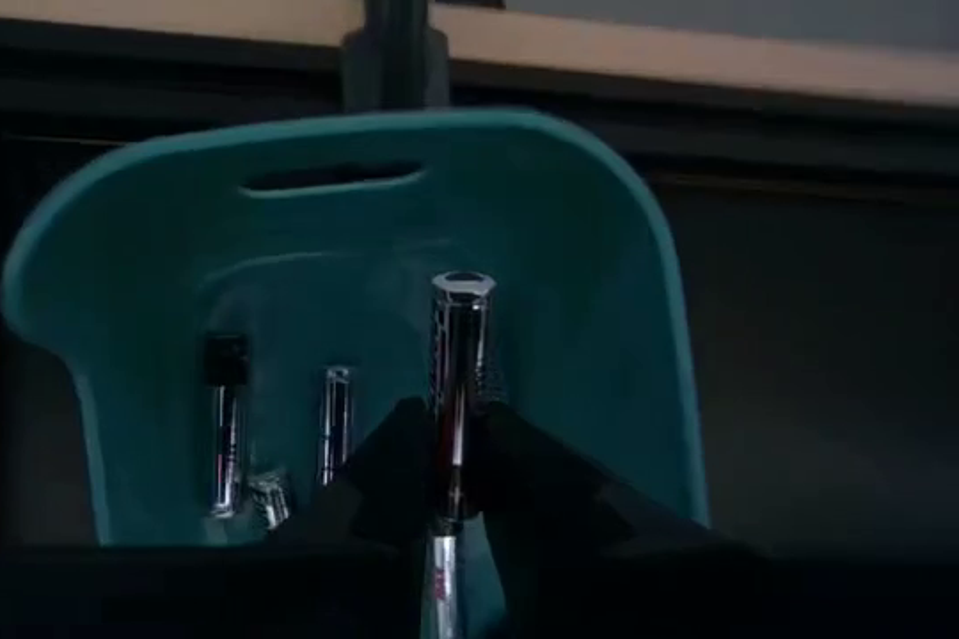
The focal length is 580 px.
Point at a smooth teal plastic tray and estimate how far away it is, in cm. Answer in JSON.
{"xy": [162, 254], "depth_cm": 11.6}
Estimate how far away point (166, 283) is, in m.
0.124
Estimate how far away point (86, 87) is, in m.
0.125
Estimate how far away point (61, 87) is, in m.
0.124
